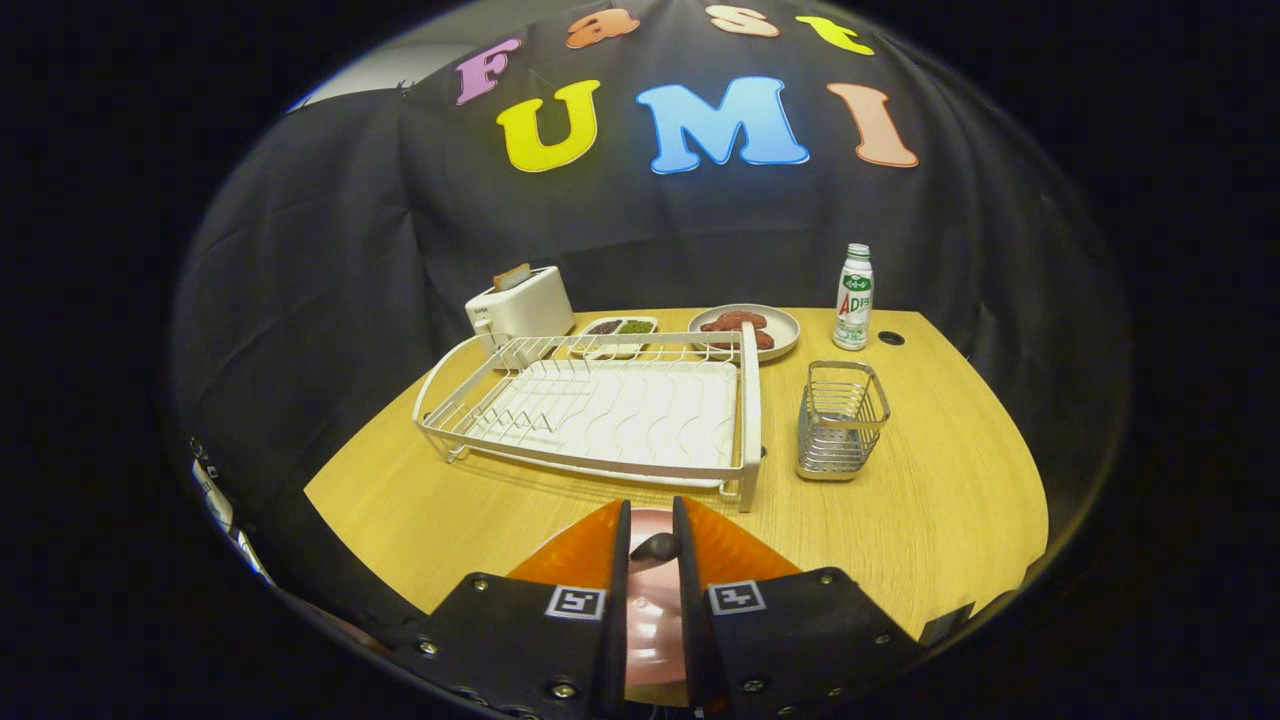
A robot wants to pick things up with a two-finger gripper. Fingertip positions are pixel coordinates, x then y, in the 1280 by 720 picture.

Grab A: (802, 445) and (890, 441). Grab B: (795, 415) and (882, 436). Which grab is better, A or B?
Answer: B

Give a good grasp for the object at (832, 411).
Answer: [[799, 404], [879, 405]]

